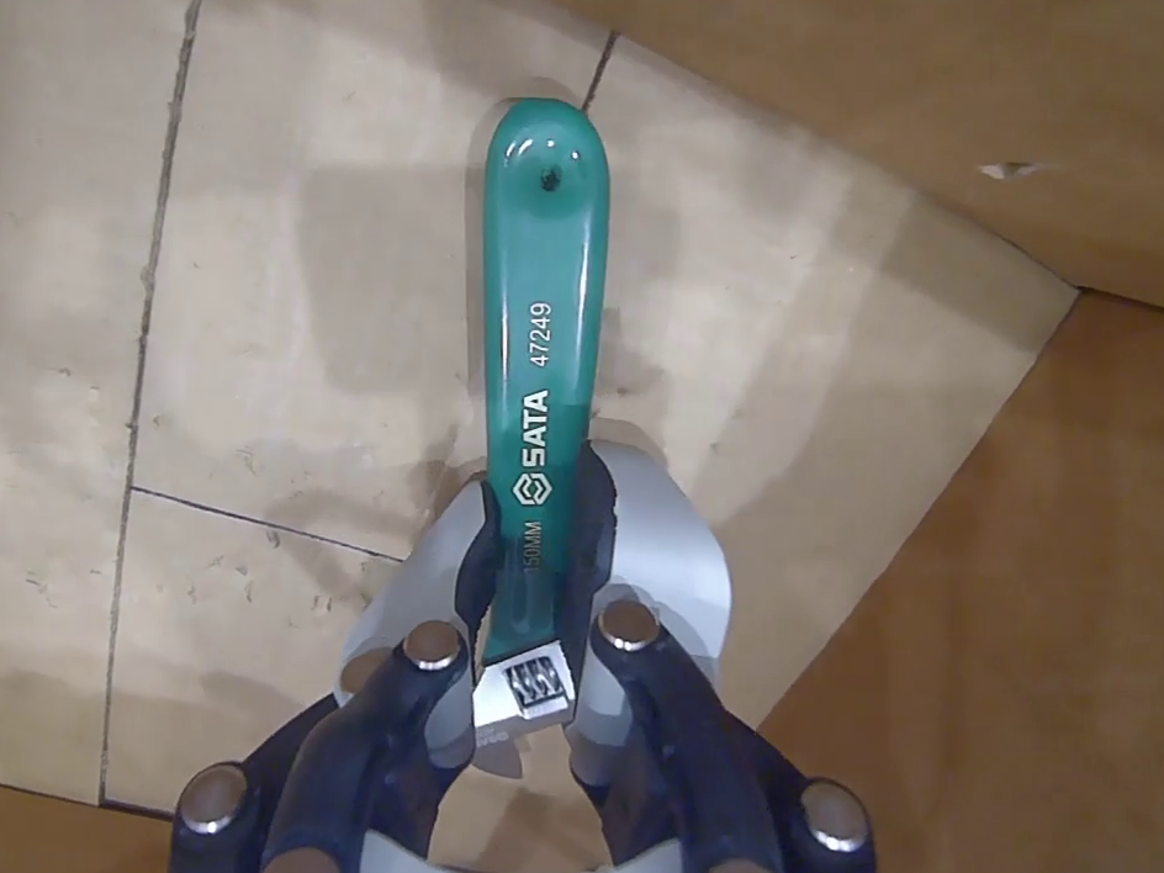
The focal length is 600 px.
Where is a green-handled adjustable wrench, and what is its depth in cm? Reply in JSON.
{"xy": [544, 211], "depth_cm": 9.8}
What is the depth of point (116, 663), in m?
0.146
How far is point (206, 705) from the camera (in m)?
0.154
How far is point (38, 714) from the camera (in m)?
0.152
